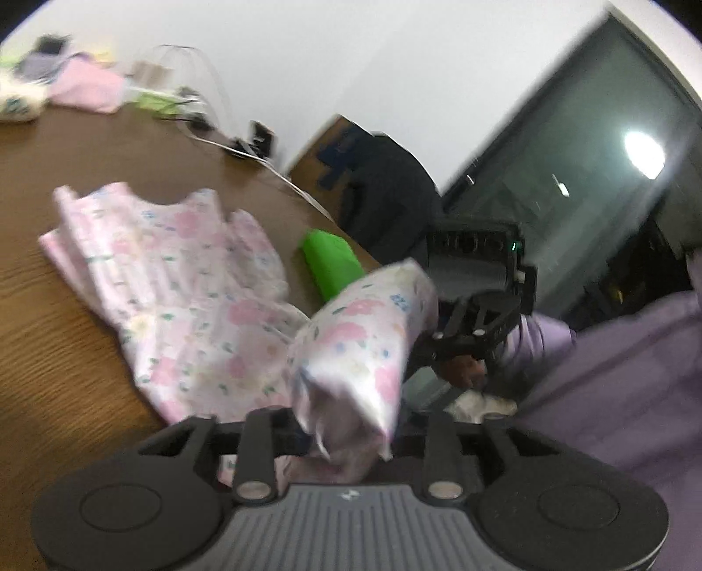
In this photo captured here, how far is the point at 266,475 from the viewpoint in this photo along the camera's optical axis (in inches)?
2.56

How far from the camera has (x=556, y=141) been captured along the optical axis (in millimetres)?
1080

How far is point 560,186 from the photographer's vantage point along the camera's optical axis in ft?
3.917

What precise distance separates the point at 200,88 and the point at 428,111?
0.848 metres

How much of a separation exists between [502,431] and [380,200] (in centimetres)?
86.9

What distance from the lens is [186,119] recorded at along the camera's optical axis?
21.94 inches

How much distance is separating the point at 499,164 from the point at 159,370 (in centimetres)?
133.4

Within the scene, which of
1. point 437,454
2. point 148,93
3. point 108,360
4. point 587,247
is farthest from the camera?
point 587,247

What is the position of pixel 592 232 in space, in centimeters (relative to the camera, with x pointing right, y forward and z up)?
(121.8, 125.1, 43.2)

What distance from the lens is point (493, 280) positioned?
26.0 centimetres

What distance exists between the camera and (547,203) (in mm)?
1250

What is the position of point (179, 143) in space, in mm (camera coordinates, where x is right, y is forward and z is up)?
(-309, 453, 311)

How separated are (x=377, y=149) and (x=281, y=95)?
1.353 feet

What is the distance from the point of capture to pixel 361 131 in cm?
94.2

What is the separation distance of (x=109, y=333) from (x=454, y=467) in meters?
0.201

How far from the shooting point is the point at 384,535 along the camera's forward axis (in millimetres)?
47

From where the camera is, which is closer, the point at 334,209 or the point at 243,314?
the point at 243,314

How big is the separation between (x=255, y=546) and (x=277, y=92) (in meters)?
1.203

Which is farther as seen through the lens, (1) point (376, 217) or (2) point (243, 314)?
(1) point (376, 217)

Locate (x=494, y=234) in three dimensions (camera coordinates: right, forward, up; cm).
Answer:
(11.9, 24.4, 6.9)

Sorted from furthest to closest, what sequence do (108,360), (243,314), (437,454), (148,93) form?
(148,93)
(243,314)
(108,360)
(437,454)

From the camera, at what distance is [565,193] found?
120.6 centimetres

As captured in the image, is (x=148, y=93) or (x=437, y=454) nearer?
(x=437, y=454)
